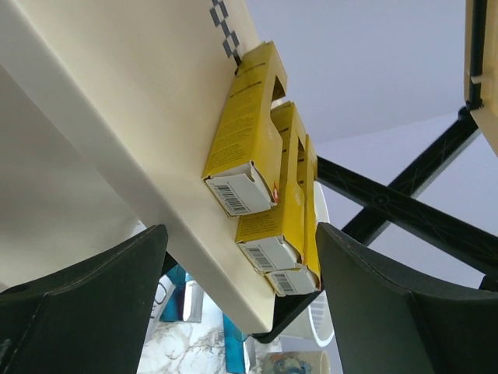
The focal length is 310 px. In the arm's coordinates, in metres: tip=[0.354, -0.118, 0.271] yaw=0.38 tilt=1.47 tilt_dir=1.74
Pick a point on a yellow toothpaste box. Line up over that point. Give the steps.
Yellow toothpaste box: at (241, 174)
Going straight down, the gripper lands at: (206, 234)
Gap right in the image: about -0.004 m
Gap up in the image: about 0.028 m
Image right, in the arm's axes = (cos(yaw), sin(yaw)) = (cos(0.38), sin(0.38)) = (0.929, 0.371)
Image up, in the arm's axes = (-sin(yaw), cos(yaw)) = (-0.371, 0.929)
Move = gap right * image right + gap up * image up = -0.004 * (0.929, 0.371) + 0.028 * (-0.371, 0.929) = (-0.014, 0.025) m
Goal = tip + move = (0.354, -0.118) + (-0.014, 0.025) = (0.340, -0.093) m
Distance to move = sqrt((-0.014)^2 + 0.025^2) = 0.029 m
Lined up already (within 0.02 m)? 0.029 >= 0.02, so no
